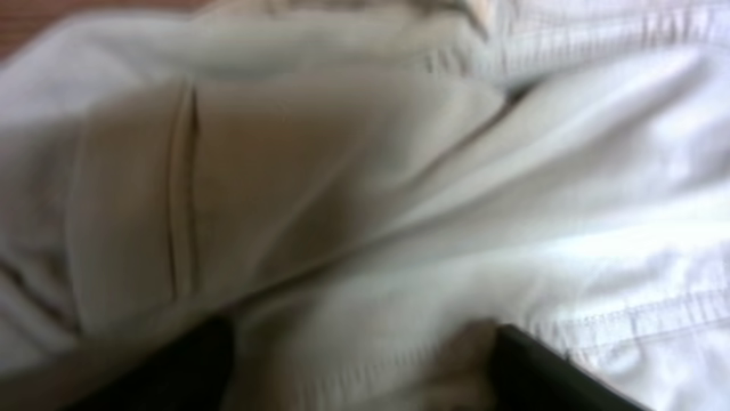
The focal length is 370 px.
Relative to where the jaws point in the wrist view, the cloth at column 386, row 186 is 3 centimetres up.
Along where the gripper points, the separation between its tips and the cloth is 3 centimetres.
